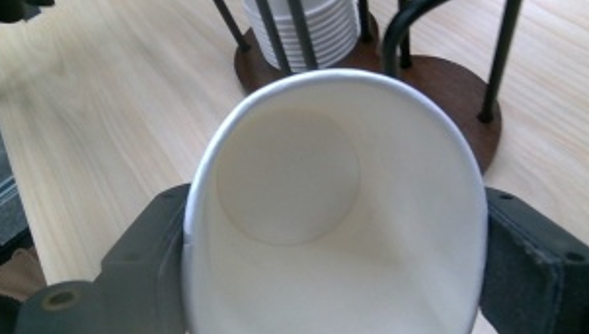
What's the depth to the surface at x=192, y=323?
around 7.5 centimetres
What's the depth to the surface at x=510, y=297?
around 7.9 centimetres
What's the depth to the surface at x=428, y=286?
around 9.6 centimetres
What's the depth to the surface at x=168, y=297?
around 7.1 centimetres
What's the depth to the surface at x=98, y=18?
around 42.7 centimetres
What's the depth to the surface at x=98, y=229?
around 27.8 centimetres
